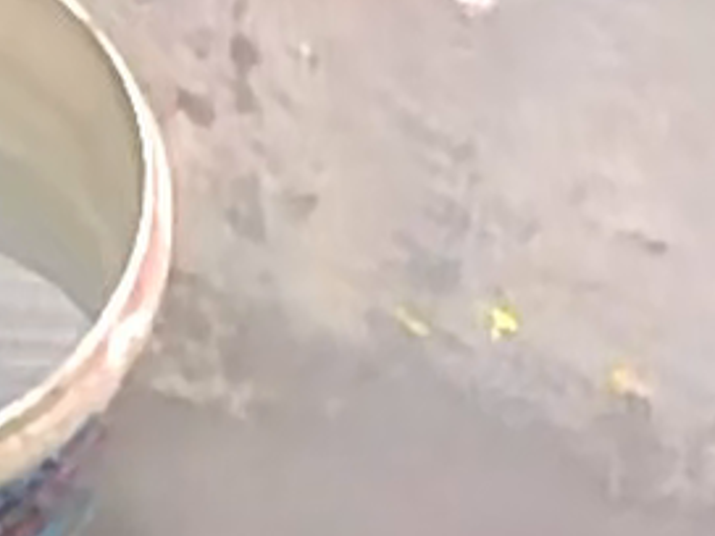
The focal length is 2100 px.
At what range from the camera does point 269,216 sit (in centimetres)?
144.6

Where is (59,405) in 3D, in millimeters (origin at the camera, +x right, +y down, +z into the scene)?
(-145, 68, 1021)

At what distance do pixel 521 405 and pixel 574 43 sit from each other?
0.286 meters

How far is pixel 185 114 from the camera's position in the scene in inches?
58.84

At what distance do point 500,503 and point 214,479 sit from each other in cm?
18.9

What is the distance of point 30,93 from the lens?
1.203m

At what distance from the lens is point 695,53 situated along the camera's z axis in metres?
1.570

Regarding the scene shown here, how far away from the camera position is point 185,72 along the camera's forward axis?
1507 millimetres

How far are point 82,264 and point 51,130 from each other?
0.160 m

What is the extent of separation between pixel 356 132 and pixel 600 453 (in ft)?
0.918

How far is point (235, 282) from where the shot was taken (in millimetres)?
1426

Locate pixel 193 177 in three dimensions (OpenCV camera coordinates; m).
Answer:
(-0.115, -0.064, 1.472)

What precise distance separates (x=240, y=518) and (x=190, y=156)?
0.268 metres

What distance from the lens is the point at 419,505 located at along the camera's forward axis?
139.5 cm

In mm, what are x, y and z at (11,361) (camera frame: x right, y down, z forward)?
(-232, 63, 1402)

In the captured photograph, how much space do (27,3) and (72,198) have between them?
0.617ft

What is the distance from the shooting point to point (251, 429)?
1.399m

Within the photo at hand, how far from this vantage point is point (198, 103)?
150.6 cm
